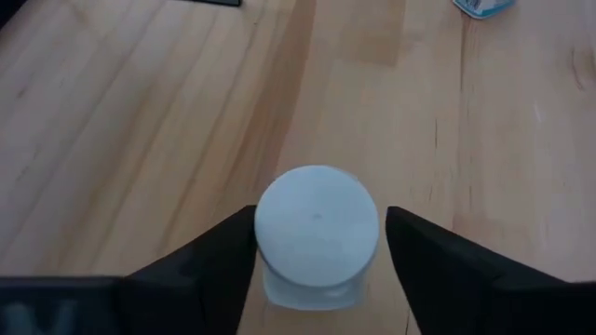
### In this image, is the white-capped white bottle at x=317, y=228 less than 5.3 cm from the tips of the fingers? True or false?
True

